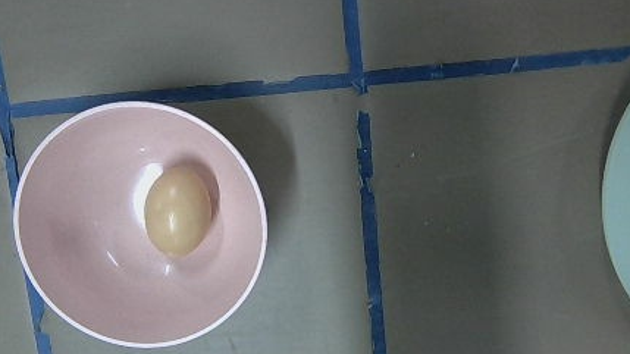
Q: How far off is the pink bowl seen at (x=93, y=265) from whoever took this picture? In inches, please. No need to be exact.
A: About 18 in
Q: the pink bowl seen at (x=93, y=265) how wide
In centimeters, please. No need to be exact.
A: About 15 cm
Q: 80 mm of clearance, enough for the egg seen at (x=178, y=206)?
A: Yes
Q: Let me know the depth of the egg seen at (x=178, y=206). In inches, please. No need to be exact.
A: About 17 in
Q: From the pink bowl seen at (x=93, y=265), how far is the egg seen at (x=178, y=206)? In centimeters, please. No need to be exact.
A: About 7 cm
